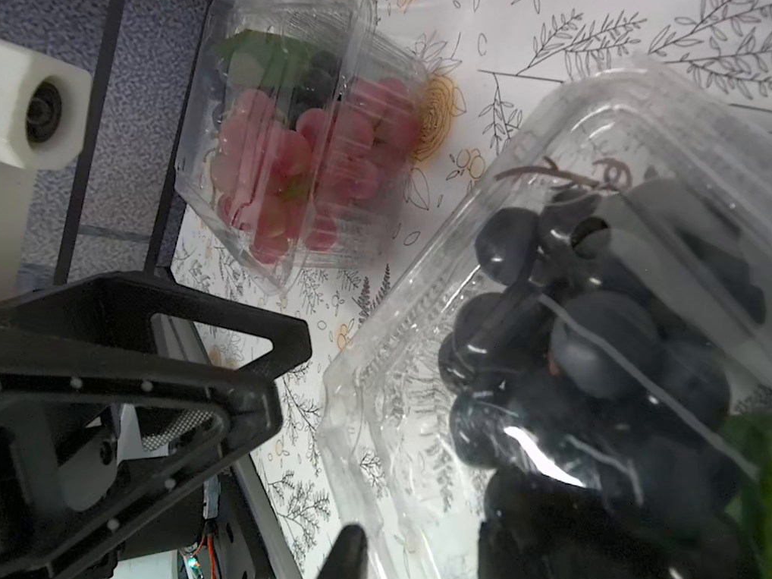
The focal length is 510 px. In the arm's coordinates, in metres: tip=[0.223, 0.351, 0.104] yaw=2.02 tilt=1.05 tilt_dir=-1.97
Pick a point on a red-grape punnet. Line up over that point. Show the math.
Red-grape punnet: at (303, 132)
Going straight down, the gripper lands at: (418, 551)
Gap right in the image ≈ -0.109 m
Gap up in the image ≈ 0.131 m
Image right, in the arm's axes = (cos(yaw), sin(yaw)) = (cos(2.02), sin(2.02)) = (-0.434, 0.901)
Image up, in the arm's axes = (-sin(yaw), cos(yaw)) = (-0.901, -0.434)
Move = gap right × image right + gap up × image up = -0.109 × (-0.434, 0.901) + 0.131 × (-0.901, -0.434) = (-0.071, -0.155) m
Goal = tip + move = (0.223, 0.351) + (-0.071, -0.155) = (0.152, 0.196) m
Distance to move = √((-0.071)² + (-0.155)²) = 0.170 m
Lined up before moving (within 0.02 m)? 0.170 ≥ 0.02, so no
